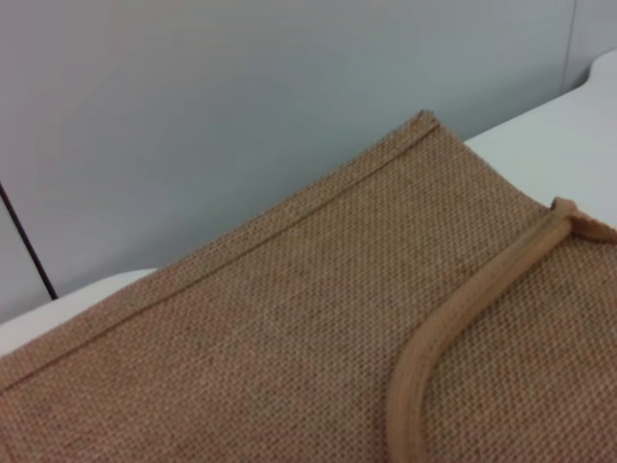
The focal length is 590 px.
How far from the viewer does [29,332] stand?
0.309 metres

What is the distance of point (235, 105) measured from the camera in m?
0.342

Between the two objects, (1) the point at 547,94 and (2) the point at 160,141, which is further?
(1) the point at 547,94

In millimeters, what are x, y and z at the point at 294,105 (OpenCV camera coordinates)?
(-5, -79, 362)

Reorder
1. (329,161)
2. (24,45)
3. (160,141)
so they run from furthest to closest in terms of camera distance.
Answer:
(329,161)
(160,141)
(24,45)

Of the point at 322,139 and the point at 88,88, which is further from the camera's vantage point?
the point at 322,139

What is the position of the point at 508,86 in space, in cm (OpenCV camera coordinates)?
(15.7, -11.3, 45.2)

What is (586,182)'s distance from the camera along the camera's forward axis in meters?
0.354

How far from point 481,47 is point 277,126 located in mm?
164

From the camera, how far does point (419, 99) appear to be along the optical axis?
41.2 centimetres

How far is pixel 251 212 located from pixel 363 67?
118 mm

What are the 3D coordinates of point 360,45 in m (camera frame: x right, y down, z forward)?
(0.036, -0.116, 0.363)

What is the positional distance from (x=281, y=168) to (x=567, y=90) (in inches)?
10.61

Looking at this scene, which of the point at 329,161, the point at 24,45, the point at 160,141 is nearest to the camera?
the point at 24,45

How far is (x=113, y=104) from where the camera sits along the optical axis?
1.002 ft

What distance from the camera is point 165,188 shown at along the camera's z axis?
0.346 metres

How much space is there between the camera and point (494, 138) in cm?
40.5

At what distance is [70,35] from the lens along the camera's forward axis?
0.908ft

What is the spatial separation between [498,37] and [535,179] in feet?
0.400

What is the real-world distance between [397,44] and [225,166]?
0.445 ft

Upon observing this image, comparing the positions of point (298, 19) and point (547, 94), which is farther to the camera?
point (547, 94)

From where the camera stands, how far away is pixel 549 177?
0.362 meters

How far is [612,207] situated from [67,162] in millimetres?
299
